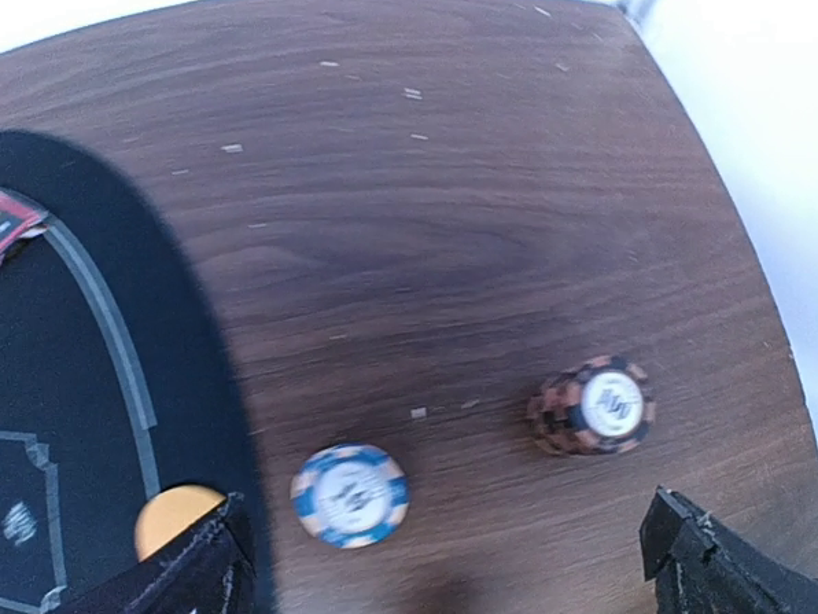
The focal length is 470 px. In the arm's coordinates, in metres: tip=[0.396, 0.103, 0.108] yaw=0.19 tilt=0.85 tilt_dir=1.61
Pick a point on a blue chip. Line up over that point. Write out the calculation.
Blue chip: pixel (349, 496)
Spot straight below the gripper: (415, 507)
Error right in the picture: about -0.027 m
Error up in the picture: about 0.005 m
Picture right, in the arm's axes = (cos(yaw), sin(yaw)) = (cos(0.19), sin(0.19)) = (0.982, 0.189)
Picture up, in the arm's axes = (-sin(yaw), cos(yaw)) = (-0.189, 0.982)
Move = error right * picture right + error up * picture up = -0.027 * (0.982, 0.189) + 0.005 * (-0.189, 0.982) = (-0.027, 0.000) m
Goal = tip + move = (0.396, 0.103) + (-0.027, 0.000) = (0.369, 0.103) m
Distance to move = sqrt((-0.027)^2 + 0.000^2) = 0.027 m
Already lined up (within 0.02 m)? 0.027 >= 0.02, so no
